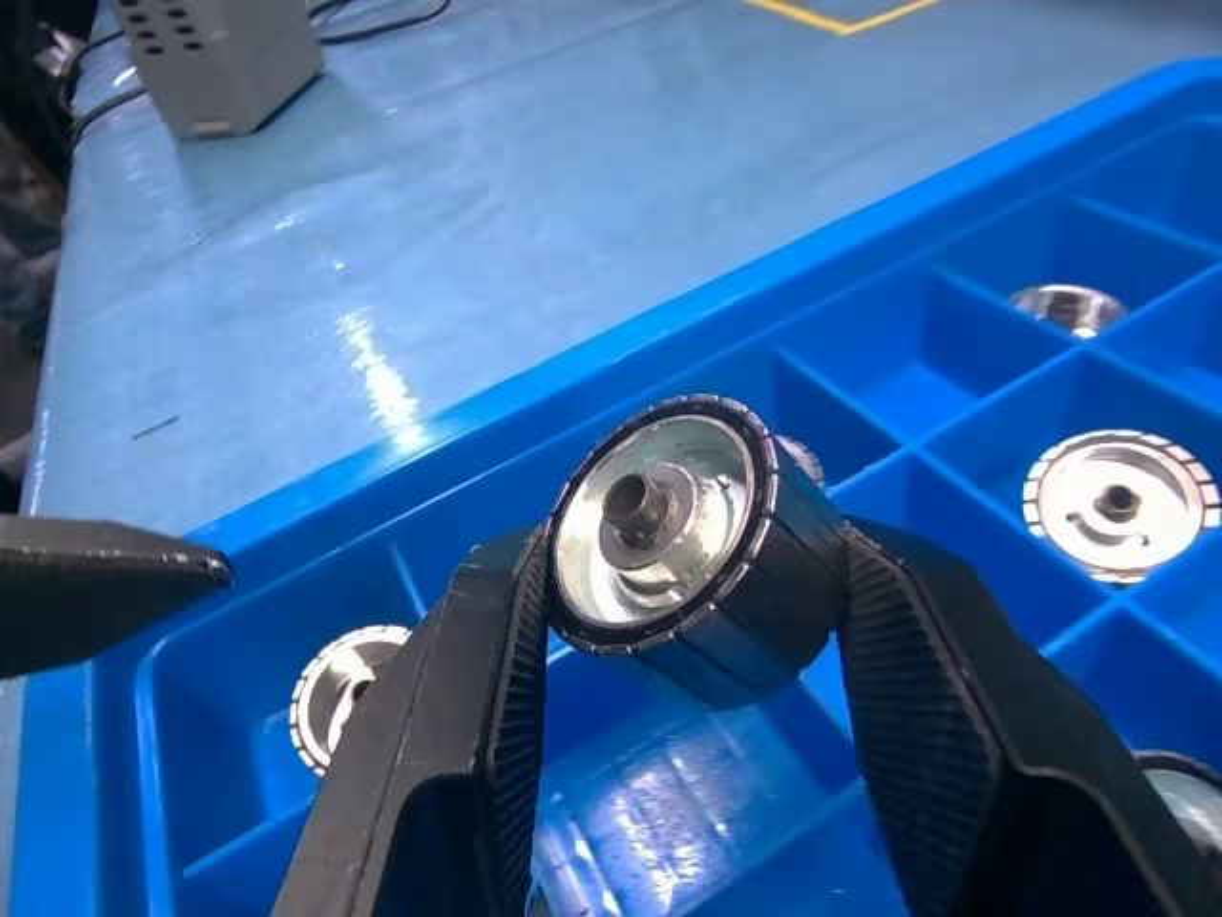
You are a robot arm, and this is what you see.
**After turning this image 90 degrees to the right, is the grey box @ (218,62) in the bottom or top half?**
Top.

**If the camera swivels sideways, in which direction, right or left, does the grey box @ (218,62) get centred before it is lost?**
Left.

